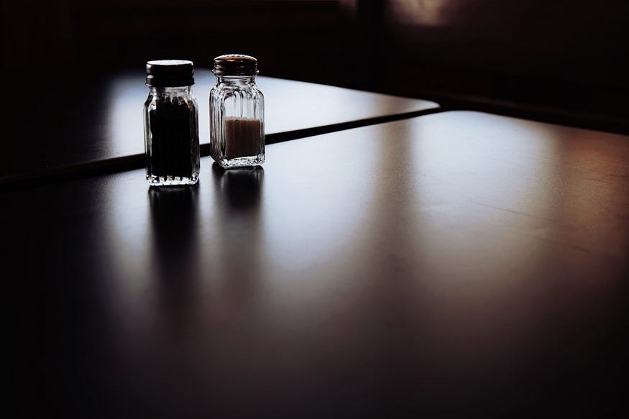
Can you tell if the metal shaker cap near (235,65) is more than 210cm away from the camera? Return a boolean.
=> False
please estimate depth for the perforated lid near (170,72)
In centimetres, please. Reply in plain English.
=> 90.7cm from the camera.
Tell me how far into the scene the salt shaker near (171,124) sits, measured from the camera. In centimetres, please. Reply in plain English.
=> It's 91.7cm away.
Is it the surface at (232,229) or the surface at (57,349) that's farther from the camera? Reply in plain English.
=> The surface at (232,229) lies farther out.
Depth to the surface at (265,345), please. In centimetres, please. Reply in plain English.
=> That's 65.5cm.
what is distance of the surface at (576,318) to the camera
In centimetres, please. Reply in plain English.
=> 68.9cm from the camera.
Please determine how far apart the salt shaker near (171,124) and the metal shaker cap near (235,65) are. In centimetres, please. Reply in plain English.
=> Looks like 8.8cm.
